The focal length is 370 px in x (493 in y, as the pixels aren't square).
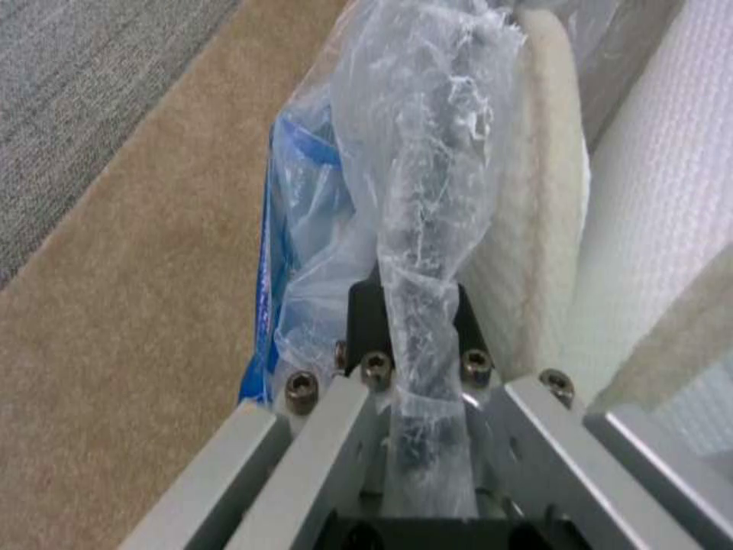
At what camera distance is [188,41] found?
521 mm

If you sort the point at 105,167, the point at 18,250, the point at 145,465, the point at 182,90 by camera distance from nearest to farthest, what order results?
the point at 145,465, the point at 18,250, the point at 105,167, the point at 182,90

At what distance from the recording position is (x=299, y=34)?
0.586m

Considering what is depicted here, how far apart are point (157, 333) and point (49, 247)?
13.0 centimetres

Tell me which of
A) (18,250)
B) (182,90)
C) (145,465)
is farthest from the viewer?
(182,90)

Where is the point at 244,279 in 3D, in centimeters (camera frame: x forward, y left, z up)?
(40.2, 13.1, -0.1)

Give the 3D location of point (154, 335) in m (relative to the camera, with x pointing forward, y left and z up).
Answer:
(0.356, 0.204, -0.042)

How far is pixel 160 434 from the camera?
0.326 meters

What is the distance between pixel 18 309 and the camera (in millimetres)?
337

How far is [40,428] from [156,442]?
9.1cm

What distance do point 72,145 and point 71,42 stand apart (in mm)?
135

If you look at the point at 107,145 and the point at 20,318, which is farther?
the point at 107,145

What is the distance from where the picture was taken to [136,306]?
0.363m

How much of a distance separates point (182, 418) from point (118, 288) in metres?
0.122

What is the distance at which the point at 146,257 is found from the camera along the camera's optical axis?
385 mm

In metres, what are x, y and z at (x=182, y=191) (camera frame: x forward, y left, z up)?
(0.426, 0.211, 0.075)

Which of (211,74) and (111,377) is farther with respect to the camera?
(211,74)

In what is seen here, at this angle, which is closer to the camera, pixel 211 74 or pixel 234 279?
pixel 234 279

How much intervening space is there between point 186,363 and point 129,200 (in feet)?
0.532

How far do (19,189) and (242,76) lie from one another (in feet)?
0.895

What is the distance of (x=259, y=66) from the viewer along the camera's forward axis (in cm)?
53.5

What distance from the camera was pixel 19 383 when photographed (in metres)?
0.315

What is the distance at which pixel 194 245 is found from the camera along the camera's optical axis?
15.87 inches
